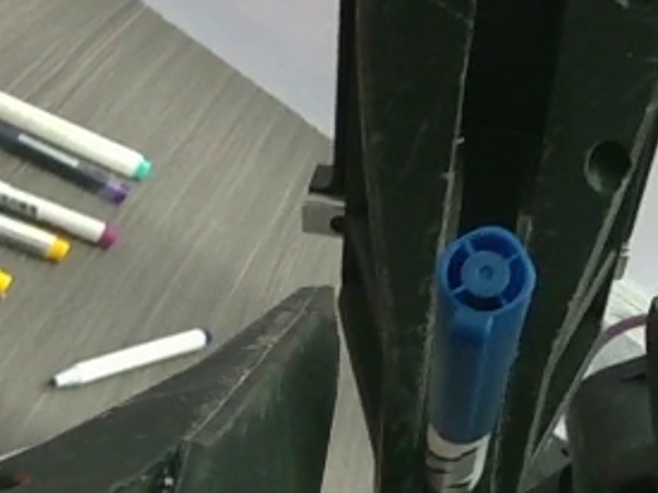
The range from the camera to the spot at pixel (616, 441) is 41 centimeters.
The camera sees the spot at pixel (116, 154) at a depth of 52 centimeters.
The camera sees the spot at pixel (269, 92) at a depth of 70 centimeters.
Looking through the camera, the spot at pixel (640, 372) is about 43 centimeters away.
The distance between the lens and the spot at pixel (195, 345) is 47 centimeters.
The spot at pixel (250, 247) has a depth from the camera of 55 centimeters.
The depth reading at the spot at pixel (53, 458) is 9 centimeters.
